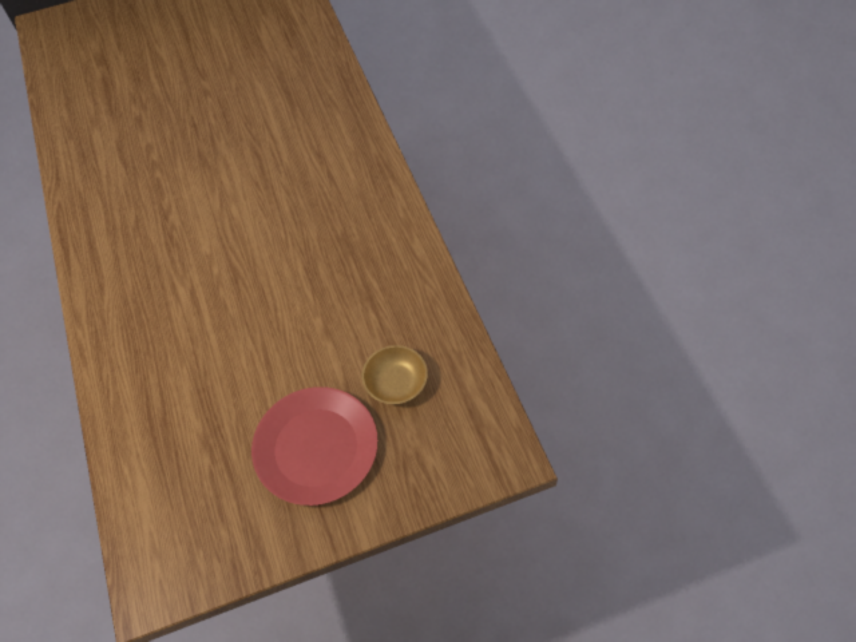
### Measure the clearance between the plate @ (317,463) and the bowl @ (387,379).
16 millimeters

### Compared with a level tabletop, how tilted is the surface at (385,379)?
2 deg

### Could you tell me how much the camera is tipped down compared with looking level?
59 deg

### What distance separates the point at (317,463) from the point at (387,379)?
153 millimeters

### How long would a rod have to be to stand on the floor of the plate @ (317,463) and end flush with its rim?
12 millimeters

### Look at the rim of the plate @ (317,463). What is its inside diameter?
166 millimeters

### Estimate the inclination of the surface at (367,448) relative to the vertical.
67 deg

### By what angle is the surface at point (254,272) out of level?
0 deg

